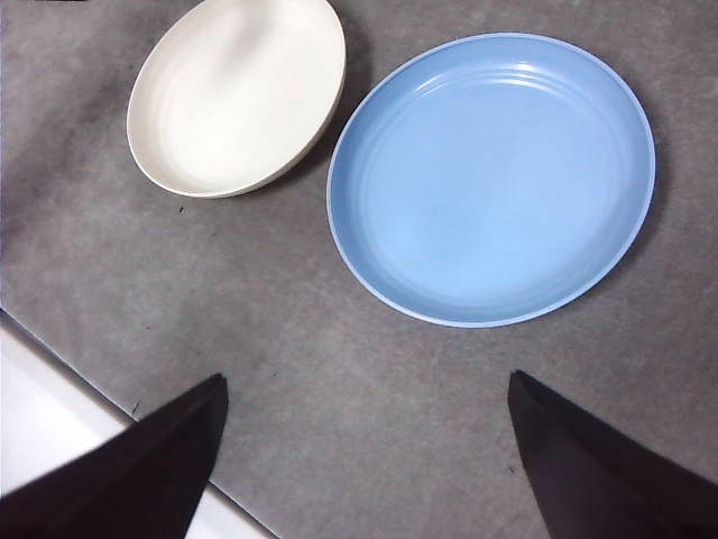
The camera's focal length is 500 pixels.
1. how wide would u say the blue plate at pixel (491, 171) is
7.8 inches
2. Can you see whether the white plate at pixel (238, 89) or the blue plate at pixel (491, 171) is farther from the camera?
the white plate
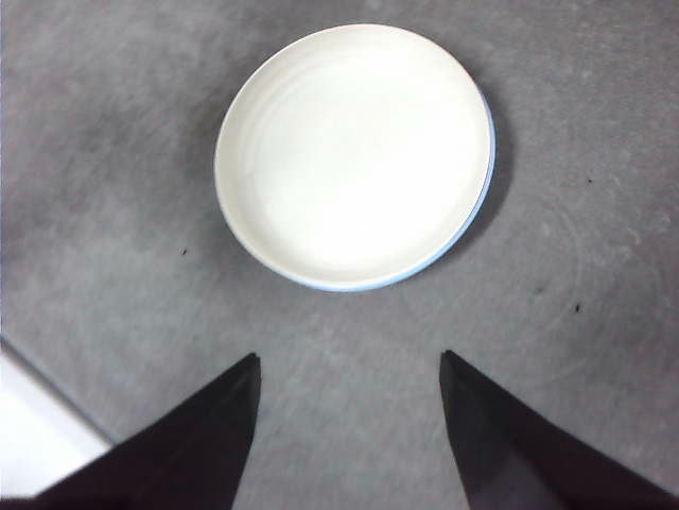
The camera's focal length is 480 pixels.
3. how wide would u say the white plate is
7.9 inches
